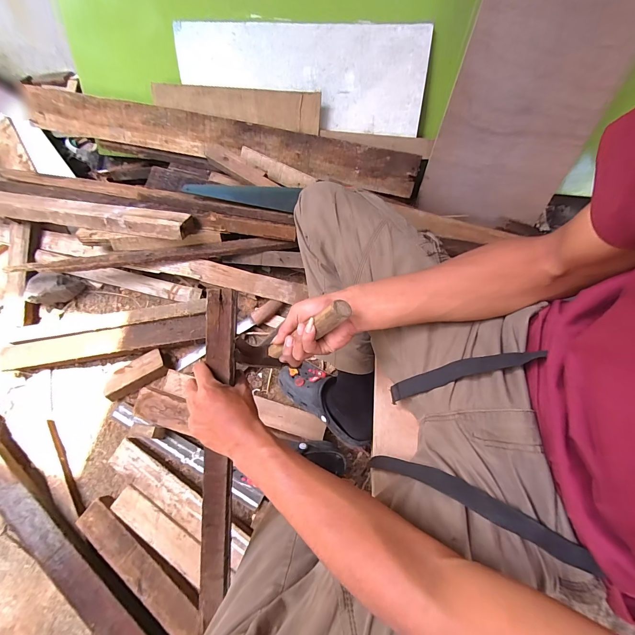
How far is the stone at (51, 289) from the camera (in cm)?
86.9
